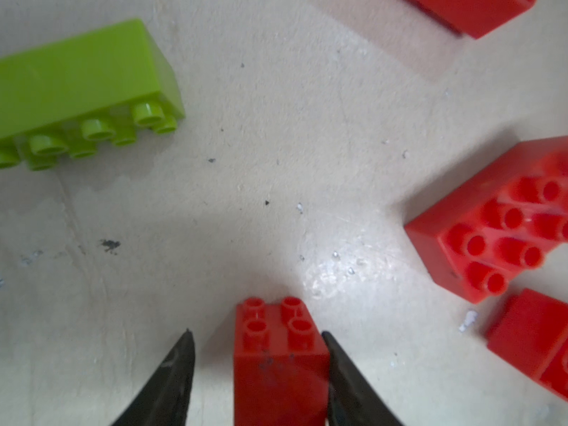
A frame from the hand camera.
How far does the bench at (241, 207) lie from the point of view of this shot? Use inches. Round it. Approximately 4 inches.
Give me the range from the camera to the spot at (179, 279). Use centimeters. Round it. The spot at (179, 279) sits about 10 centimeters away.
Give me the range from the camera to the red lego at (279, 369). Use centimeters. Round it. That's 8 centimeters.
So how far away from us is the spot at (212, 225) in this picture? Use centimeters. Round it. 10 centimeters, roughly.
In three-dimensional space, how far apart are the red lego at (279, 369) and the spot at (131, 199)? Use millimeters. They're about 82 millimeters apart.
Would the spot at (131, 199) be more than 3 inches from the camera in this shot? yes
